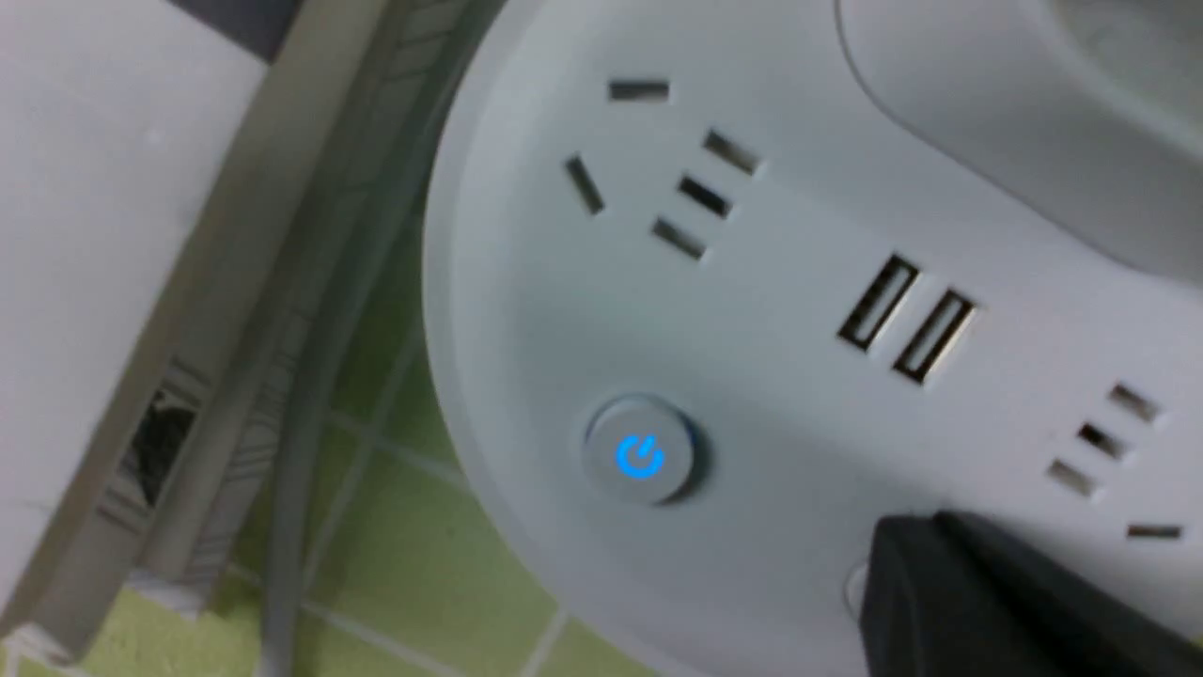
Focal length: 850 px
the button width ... 0.015 m
